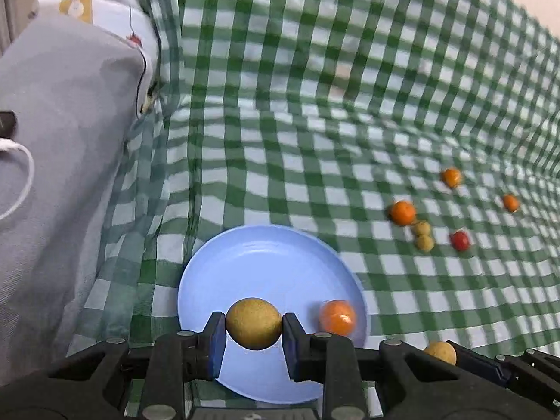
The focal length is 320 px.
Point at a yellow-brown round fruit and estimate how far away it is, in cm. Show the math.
Location: (253, 321)
Opposite edges: (253, 298), (253, 350)
Span in pixels = 350 - 298 = 52 px
Physical span ≈ 2.4 cm
Depth = focal length · physical span / span in pixels = 320 · 2.4 / 52 = 14.8 cm
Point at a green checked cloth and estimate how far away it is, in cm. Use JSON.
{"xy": [320, 92], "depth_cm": 59.3}
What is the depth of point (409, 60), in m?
0.536
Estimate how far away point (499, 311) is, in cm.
38.5
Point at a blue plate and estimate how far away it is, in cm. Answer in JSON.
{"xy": [280, 264], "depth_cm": 36.2}
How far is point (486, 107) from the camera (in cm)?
58.8
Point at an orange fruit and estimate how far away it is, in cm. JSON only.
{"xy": [337, 315], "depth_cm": 30.8}
